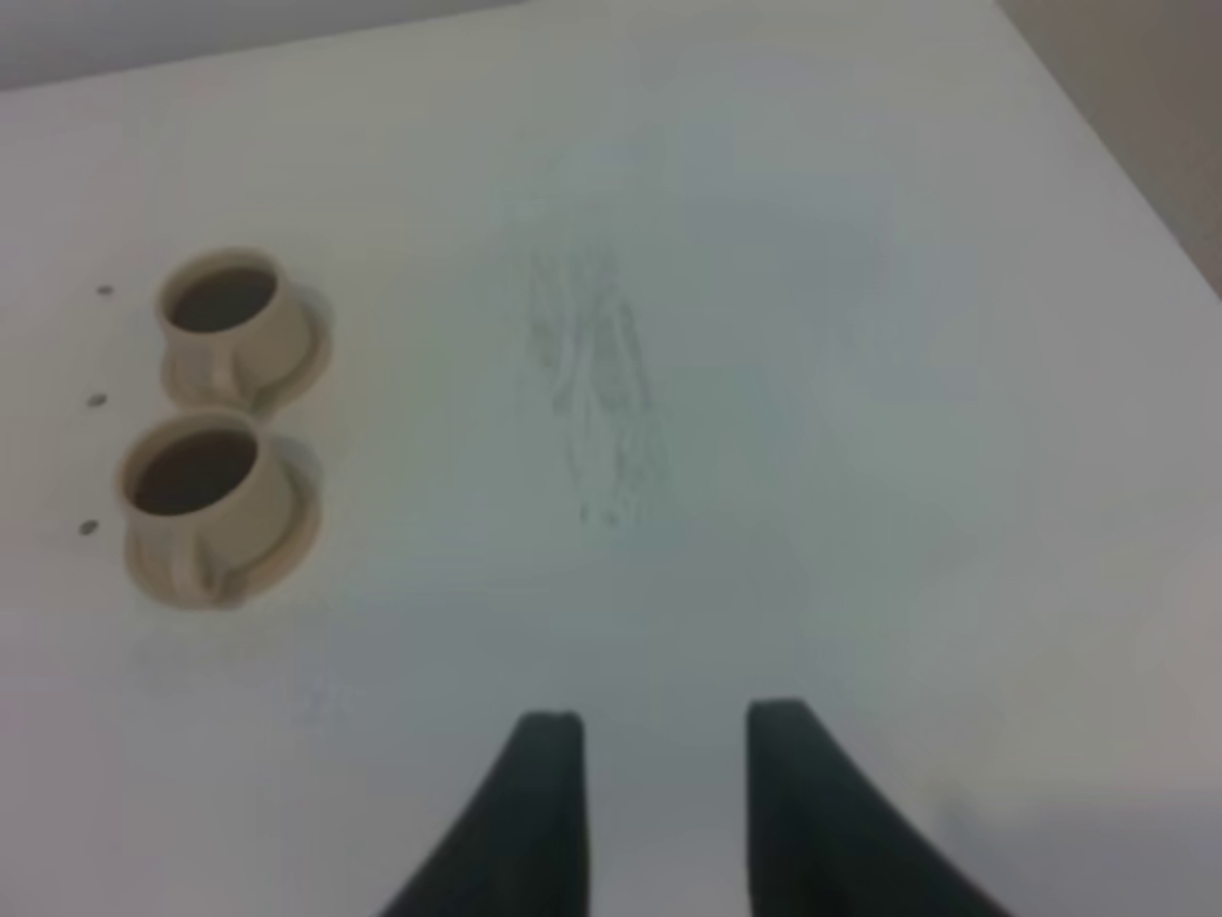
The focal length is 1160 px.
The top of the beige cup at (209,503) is 5 centimeters above the table.
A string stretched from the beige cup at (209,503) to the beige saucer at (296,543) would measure 4 centimeters.
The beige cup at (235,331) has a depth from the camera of 47 centimeters.
